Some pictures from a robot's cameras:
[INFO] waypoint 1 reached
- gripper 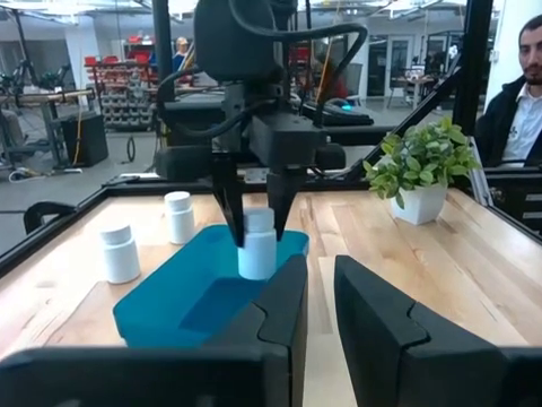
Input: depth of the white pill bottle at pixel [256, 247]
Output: 0.371 m
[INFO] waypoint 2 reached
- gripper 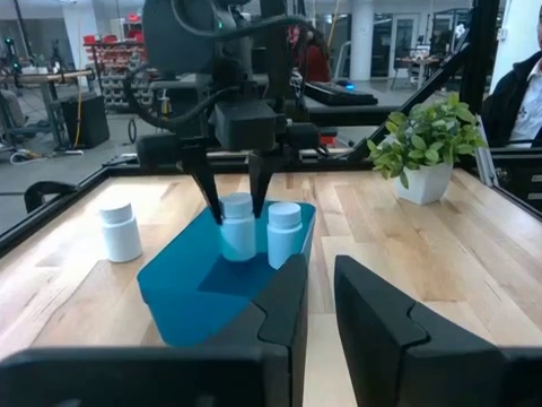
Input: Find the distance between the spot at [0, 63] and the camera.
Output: 3.452 m
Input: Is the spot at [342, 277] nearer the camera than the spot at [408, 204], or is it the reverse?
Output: the spot at [342, 277]
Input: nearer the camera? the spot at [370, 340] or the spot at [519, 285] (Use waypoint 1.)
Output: the spot at [370, 340]
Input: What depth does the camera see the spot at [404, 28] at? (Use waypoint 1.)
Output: 3.768 m
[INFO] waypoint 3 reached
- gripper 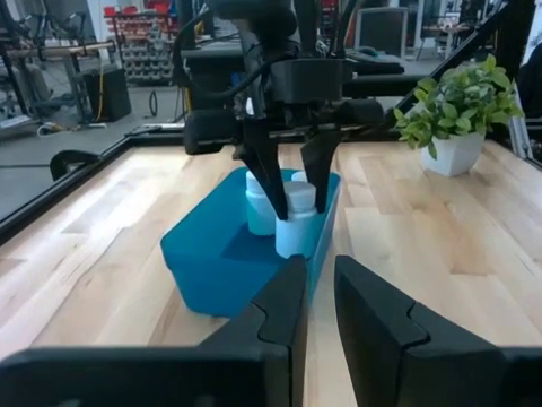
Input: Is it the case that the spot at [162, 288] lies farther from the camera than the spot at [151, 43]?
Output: no
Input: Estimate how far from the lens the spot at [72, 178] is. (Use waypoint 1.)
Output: 3.461 m
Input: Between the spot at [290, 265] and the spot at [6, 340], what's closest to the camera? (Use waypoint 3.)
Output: the spot at [290, 265]
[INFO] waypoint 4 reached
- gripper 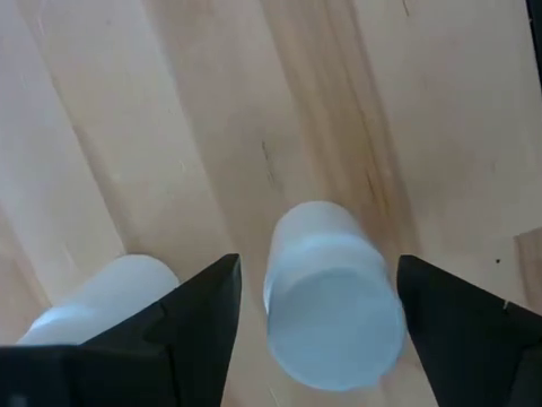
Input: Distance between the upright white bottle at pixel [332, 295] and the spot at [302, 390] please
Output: 0.124 m
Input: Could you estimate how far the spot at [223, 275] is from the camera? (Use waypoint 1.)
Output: 0.461 m
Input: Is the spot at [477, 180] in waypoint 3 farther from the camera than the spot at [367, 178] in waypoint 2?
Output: no
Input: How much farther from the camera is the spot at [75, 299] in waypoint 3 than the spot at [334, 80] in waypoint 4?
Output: 0.210 m
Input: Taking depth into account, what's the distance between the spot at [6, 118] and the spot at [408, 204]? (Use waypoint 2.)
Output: 4.157 m
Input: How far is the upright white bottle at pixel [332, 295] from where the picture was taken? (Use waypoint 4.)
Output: 0.084 m
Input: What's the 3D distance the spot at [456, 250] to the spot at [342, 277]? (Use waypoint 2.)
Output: 0.434 m
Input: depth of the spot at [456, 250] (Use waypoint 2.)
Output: 0.461 m
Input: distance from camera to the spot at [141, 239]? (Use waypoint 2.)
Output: 0.533 m
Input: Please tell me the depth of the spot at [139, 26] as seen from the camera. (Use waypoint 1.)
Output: 4.246 m
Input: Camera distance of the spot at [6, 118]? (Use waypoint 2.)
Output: 3.594 m
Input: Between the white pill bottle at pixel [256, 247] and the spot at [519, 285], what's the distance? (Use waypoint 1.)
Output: 0.328 m
